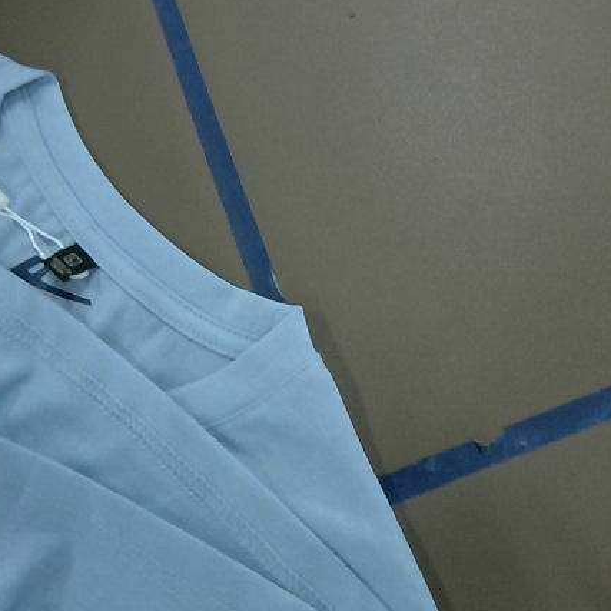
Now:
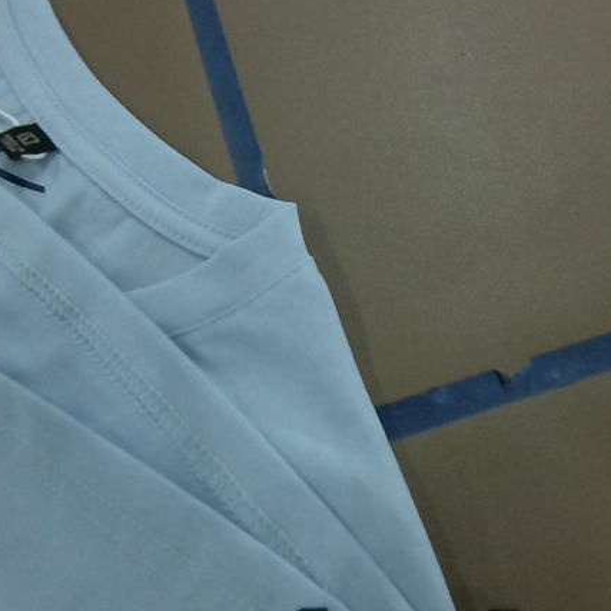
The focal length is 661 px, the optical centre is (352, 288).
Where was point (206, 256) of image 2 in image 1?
[231, 357]
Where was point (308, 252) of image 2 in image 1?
[315, 350]
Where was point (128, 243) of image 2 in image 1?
[165, 348]
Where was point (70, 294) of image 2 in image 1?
[122, 395]
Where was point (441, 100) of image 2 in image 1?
[418, 203]
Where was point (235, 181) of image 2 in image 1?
[250, 286]
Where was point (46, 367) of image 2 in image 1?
[109, 459]
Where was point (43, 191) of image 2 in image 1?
[89, 304]
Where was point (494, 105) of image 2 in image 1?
[463, 204]
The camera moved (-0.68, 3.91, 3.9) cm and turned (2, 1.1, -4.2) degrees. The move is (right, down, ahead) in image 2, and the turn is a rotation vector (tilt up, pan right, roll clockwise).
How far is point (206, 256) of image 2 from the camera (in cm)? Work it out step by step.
Match in image 1: (231, 357)
Lens distortion: small
Corrected for the turn = (231, 357) rotated by (-2, -1.1, 4.2) degrees = (212, 371)
Shift in y = 371 - 256 = 115 px
Pixels from centre = 371 - 288 = 83 px
Depth = (focal length · move down - pixels from centre · move ahead) / shift = (661 · 3.91 - 83 · 3.9) / 115 = (2584.51 - 323.7) / 115 = 2260.81 / 115 = 19.7 cm
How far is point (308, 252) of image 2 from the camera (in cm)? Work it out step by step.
Match in image 1: (315, 350)
Lens distortion: small
Corrected for the turn = (315, 350) rotated by (-2, -1.1, 4.2) degrees = (297, 370)
Shift in y = 370 - 252 = 118 px
Pixels from centre = 370 - 288 = 82 px
Depth = (focal length · move down - pixels from centre · move ahead) / shift = (661 · 3.91 - 82 · 3.9) / 118 = (2584.51 - 319.8) / 118 = 2264.71 / 118 = 19.2 cm
